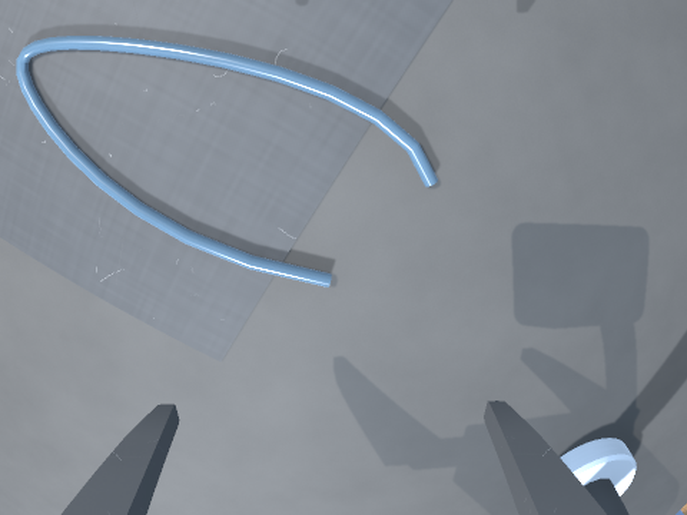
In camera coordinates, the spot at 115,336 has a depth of 23.3 cm.
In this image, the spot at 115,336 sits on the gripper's left.
